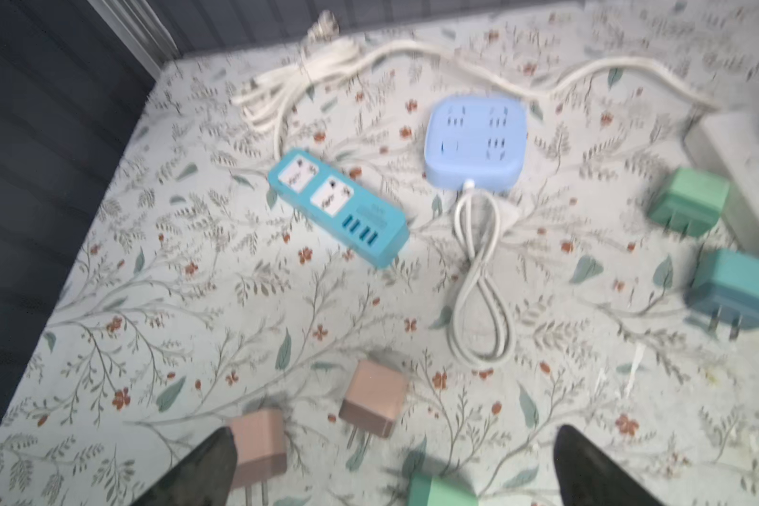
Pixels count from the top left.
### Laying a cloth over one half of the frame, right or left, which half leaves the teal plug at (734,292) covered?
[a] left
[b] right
b

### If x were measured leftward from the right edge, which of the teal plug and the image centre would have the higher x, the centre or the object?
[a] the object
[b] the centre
b

